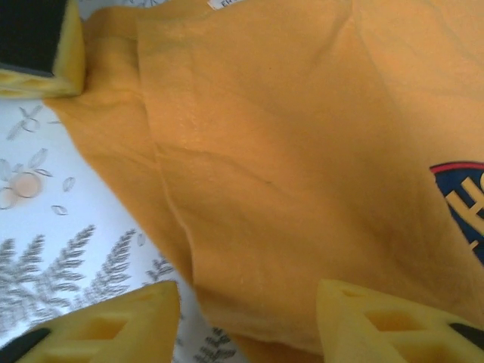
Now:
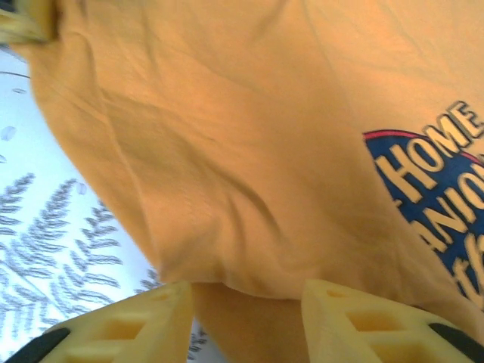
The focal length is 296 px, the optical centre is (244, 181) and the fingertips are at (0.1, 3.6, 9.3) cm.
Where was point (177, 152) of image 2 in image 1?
[234, 200]
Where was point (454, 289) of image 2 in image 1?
out of view
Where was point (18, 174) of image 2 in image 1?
[80, 226]
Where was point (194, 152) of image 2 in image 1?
[250, 198]
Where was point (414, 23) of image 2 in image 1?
[477, 41]
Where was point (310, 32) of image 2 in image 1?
[366, 60]
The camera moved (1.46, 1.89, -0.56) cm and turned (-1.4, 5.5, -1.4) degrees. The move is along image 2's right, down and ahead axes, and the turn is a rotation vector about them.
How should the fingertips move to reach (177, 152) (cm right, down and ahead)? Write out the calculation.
In image 1: (234, 200)
Lens distortion: small
With the camera's turn undone = (234, 200) rotated by (1.4, -5.5, 1.4) degrees = (205, 192)
Parallax in y = 192 - 152 = 40 px
Pixels from centre = 192 - 181 = 11 px
Depth = (focal length × move down - pixels from centre × move ahead) / parallax = (296 × 1.89 - 11 × (-0.56)) / 40 = (559.44 - (-6.16)) / 40 = 565.6 / 40 = 14.1 cm
Right of the camera = (x - centre x) × depth / focal length = (177 - 244) × 14.1 / 296 = -3.2 cm
Down from the camera = (y - centre y) × depth / focal length = (152 - 181) × 14.1 / 296 = -1.4 cm
Offset = (right, down, depth) - fingertips = (-3.2, -1.4, 14.1) - (0.1, 3.6, 9.3) = (-3.3, -5.0, 4.8) cm
Would the fingertips close on that exact spot? no
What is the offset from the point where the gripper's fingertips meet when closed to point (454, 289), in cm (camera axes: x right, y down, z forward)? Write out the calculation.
In image 1: out of view, so can't triangulate
Depth by eye ≈ 14.7 cm
Right of the camera ≈ 10.6 cm
Down from the camera ≈ 5.4 cm
Offset = (right, down, depth) - fingertips = (10.6, 5.4, 14.7) - (0.1, 3.6, 9.3) = (10.5, 1.8, 5.4) cm
Would the fingertips close on that exact spot? no
